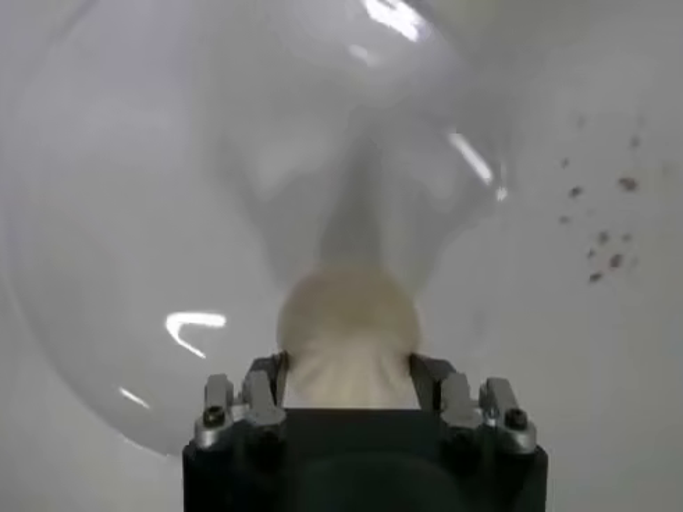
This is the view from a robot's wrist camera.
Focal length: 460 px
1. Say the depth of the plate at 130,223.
0.288 m.
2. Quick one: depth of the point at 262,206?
0.298 m.
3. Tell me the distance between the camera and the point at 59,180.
0.273 m.
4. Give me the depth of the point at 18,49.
0.274 m.
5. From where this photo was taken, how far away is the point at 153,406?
0.297 m.
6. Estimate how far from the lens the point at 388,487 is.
0.124 m.
